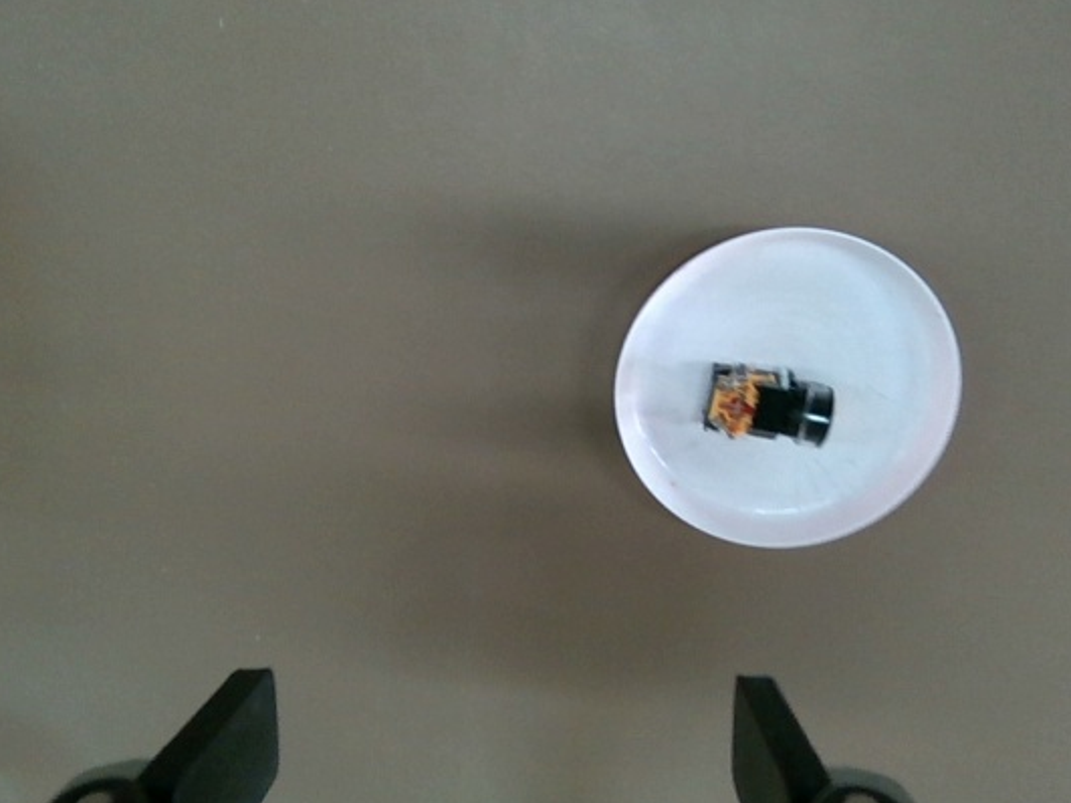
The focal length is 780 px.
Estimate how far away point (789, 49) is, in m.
0.384
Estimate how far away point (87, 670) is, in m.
0.563
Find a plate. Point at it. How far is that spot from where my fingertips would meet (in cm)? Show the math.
Where the fingertips would meet: at (512, 695), depth ≈ 16.4 cm
Plate: at (821, 305), depth ≈ 42.2 cm
Ahead = object depth - fingertip depth = 42.2 - 16.4 = 25.8 cm
Right of the fingertips ≈ 15.1 cm
Down from the fingertips ≈ -11.7 cm
Total distance = sqrt(ahead^2 + right^2 + down^2) = sqrt(25.8^2 + 15.1^2 + (-11.7)^2) = 32.1 cm
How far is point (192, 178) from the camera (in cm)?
43.4
